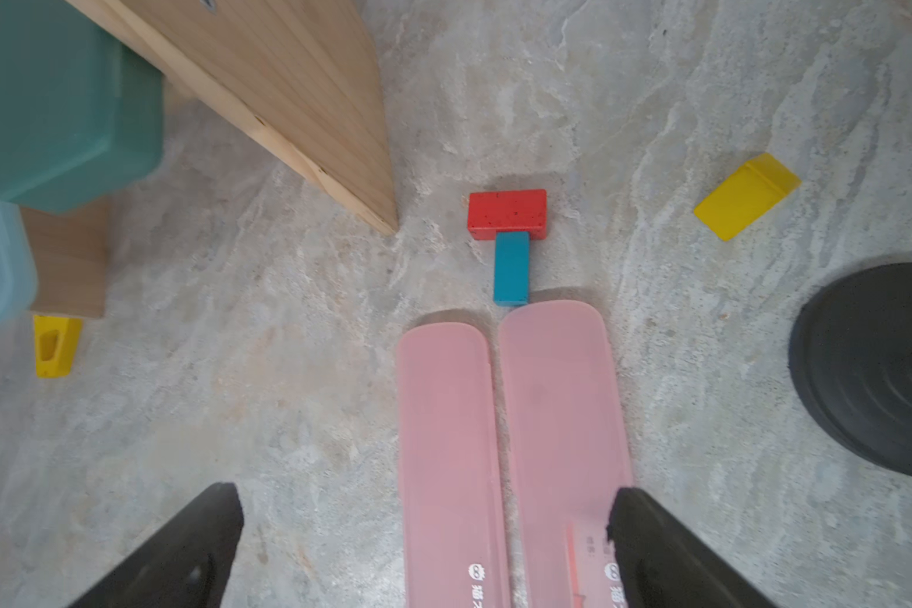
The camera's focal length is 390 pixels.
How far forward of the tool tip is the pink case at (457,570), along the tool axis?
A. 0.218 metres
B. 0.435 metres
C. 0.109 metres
C.
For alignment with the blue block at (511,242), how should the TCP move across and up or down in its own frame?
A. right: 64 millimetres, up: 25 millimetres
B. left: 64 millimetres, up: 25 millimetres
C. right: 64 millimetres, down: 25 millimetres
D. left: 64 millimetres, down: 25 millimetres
C.
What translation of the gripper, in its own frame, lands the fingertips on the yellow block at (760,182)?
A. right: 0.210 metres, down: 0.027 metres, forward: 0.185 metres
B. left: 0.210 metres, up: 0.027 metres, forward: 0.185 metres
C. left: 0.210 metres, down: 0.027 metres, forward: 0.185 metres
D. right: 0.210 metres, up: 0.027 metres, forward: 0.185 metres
D.
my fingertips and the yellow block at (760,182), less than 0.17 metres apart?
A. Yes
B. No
B.
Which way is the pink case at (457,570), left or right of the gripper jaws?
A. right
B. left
A.
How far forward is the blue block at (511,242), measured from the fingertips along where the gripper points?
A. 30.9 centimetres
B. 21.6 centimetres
B.
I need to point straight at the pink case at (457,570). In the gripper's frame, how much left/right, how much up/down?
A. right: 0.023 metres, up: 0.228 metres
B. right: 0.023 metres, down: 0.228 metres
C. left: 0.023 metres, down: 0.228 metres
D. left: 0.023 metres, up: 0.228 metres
B.
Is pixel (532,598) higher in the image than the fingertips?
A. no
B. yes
A.
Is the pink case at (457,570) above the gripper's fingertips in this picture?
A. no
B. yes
A.
